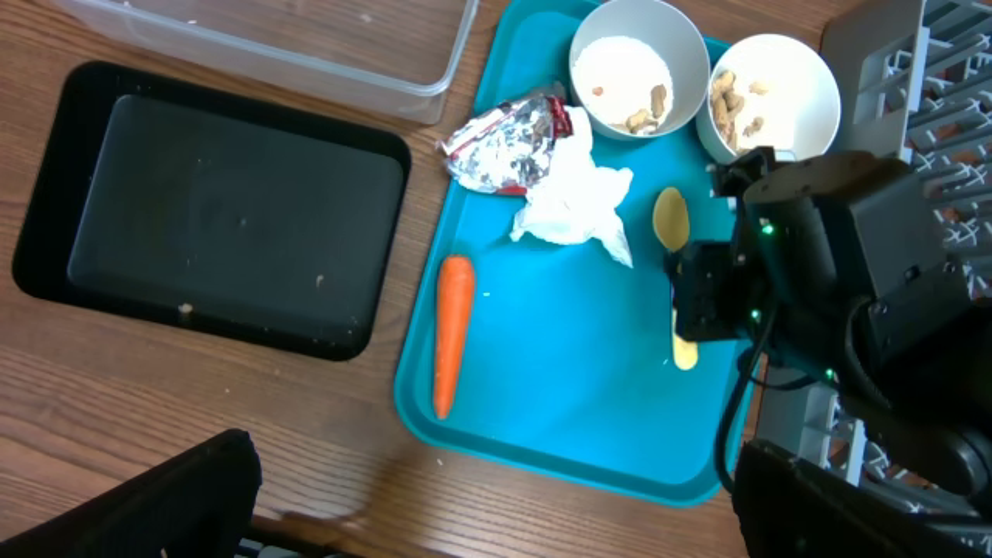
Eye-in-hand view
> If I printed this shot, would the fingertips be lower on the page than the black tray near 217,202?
Yes.
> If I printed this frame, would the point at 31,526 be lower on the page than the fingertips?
Yes.
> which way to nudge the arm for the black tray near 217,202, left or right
Left.
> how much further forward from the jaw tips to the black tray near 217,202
About 0.334 metres.
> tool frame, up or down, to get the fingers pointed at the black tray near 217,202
Down.
